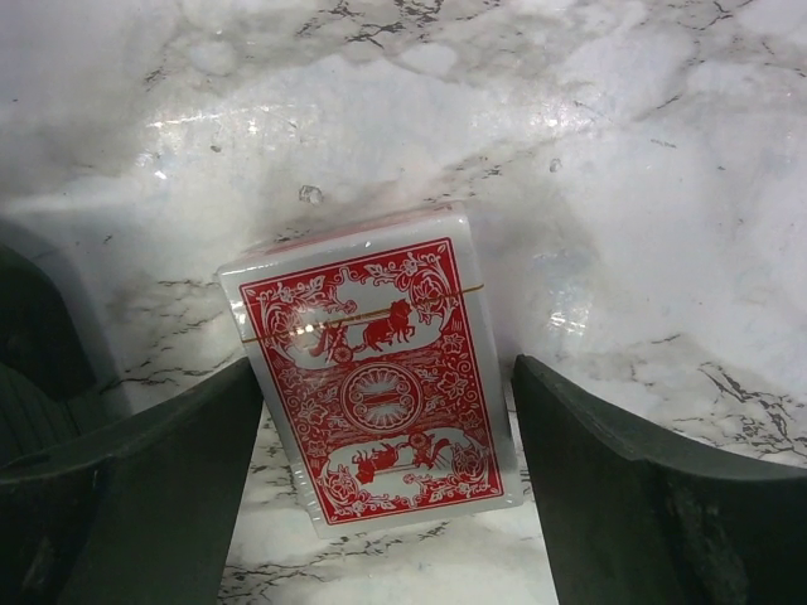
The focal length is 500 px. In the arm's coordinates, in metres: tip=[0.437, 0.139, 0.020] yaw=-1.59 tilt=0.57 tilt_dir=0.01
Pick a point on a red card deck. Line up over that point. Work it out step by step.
Red card deck: at (362, 320)
Where the gripper would land: (388, 370)
Offset right in the picture: about -0.004 m
Offset up in the picture: about 0.023 m
Picture right, in the arm's axes = (cos(yaw), sin(yaw)) = (cos(-1.59), sin(-1.59)) = (-0.019, -1.000)
Picture up, in the arm's axes = (-sin(yaw), cos(yaw)) = (1.000, -0.019)
Move = offset right * picture right + offset up * picture up = -0.004 * (-0.019, -1.000) + 0.023 * (1.000, -0.019) = (0.023, 0.004) m
Goal = tip + move = (0.437, 0.139) + (0.023, 0.004) = (0.460, 0.143) m
Length of the move = sqrt(0.023^2 + 0.004^2) = 0.023 m
Lined up to begin with (within 0.02 m)? 0.023 >= 0.02, so no
